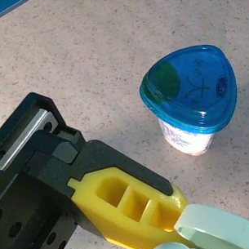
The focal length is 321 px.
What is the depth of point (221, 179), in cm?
38.3
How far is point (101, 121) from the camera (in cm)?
42.2
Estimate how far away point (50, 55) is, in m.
0.472
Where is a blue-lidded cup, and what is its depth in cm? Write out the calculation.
Location: (189, 91)
Opposite edges: (158, 120), (234, 74)
Size in pixels = √((234 − 158)² + (120 − 74)²) = 89 px
Real size ≈ 8.9 cm
Distance from the camera = focal length × real size ÷ size in pixels = 321 × 8.9 ÷ 89 = 32.1 cm
